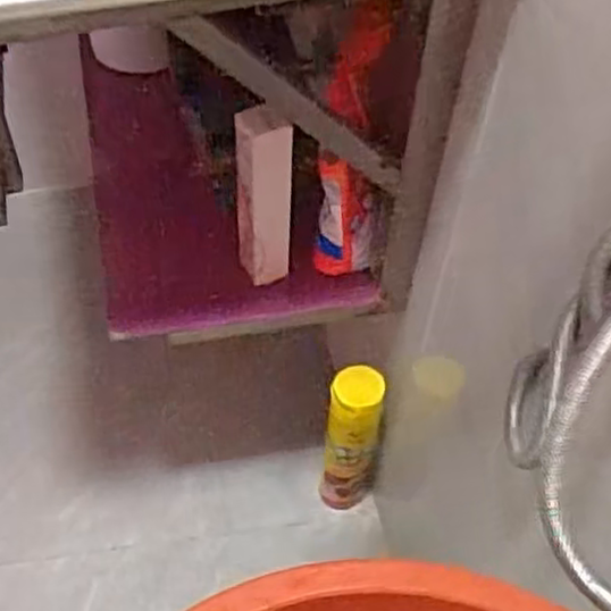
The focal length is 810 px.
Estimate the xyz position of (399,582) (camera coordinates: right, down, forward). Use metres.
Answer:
(0.051, 0.151, 0.431)

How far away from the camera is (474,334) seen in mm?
980

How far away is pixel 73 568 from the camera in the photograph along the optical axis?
3.638 feet

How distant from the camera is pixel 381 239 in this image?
0.893 meters

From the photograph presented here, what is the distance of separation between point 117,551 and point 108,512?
0.255ft

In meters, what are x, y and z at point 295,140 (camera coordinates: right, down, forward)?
(-0.013, -0.146, 0.789)

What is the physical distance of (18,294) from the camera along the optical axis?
148.4 cm

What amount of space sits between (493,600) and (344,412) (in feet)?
1.878

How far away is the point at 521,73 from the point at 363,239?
9.13 inches

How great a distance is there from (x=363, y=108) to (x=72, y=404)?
78.1 cm

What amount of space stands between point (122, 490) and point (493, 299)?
63.2 centimetres

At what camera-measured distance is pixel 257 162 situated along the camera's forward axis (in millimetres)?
817

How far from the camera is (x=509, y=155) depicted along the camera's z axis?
81.1cm

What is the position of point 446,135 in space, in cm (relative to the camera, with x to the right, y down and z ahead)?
(12.3, -14.6, 79.6)

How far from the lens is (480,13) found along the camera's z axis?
28.31 inches

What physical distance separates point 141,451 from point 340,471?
0.349 m

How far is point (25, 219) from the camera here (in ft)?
5.229

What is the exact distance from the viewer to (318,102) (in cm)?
75.9
